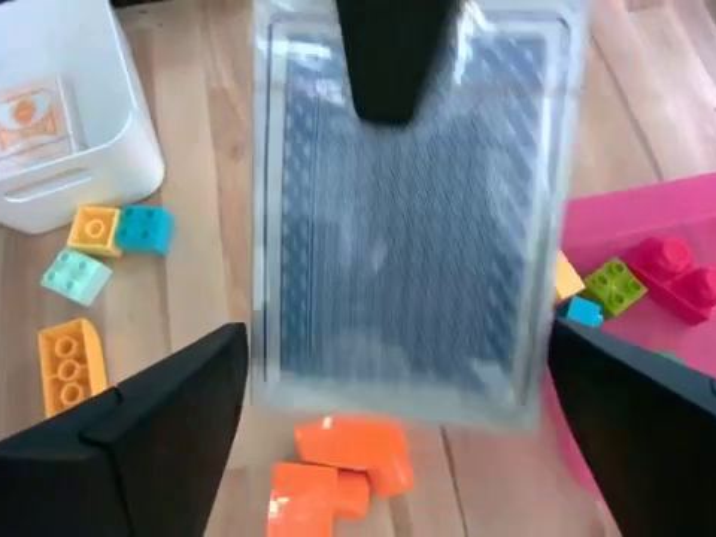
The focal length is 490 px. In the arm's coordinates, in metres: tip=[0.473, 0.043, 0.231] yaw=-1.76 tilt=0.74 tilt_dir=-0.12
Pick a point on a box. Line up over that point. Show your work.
Box: pixel (402, 224)
Spot straight below the gripper: (410, 350)
Offset right in the image ≈ -0.002 m
Offset up in the image ≈ 0.022 m
Image right, in the arm's axes = (cos(yaw), sin(yaw)) = (cos(-1.76), sin(-1.76)) = (-0.188, -0.982)
Image up, in the arm's axes = (-sin(yaw), cos(yaw)) = (0.982, -0.188)
Move = offset right · image right + offset up · image up = -0.002 · (-0.188, -0.982) + 0.022 · (0.982, -0.188) = (0.022, -0.002) m
New position = tip + move = (0.473, 0.043) + (0.022, -0.002) = (0.495, 0.041) m
Distance to move = √(0.022² + (-0.002)²) = 0.022 m
Lined up before moving (within 0.02 m)? 0.022 ≥ 0.02, so no
